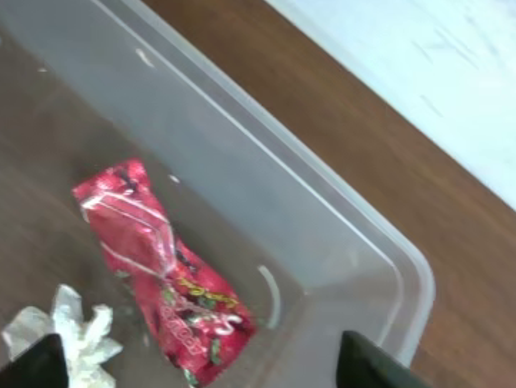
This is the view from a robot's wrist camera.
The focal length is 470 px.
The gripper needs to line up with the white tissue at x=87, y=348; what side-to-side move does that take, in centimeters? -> left by 5.9 cm
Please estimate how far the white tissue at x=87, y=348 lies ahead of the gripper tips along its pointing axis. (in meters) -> 0.107 m
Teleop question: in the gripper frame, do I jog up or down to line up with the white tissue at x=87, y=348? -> down
